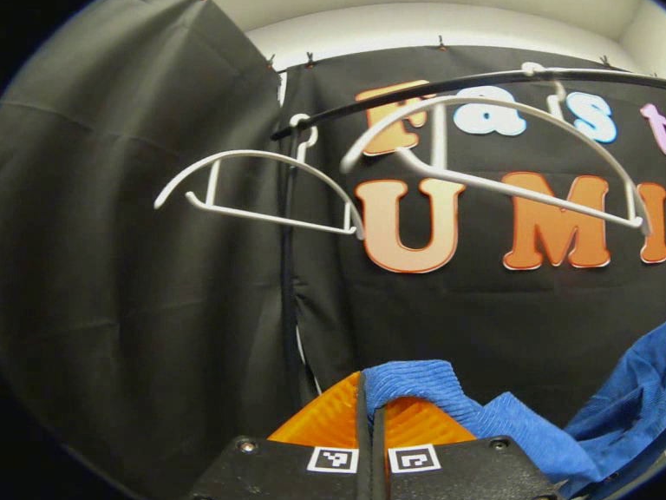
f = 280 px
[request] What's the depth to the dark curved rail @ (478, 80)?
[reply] 22.3 cm from the camera.
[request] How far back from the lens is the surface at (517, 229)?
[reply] The camera is 63.4 cm from the surface at (517, 229).
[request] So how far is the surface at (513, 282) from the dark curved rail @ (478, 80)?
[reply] About 63.2 cm, straight-line.
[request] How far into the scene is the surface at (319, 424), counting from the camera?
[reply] It's roughly 8.9 cm from the lens.
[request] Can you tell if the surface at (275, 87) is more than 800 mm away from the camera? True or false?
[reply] True
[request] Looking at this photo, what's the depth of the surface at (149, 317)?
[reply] Depth: 44.4 cm.
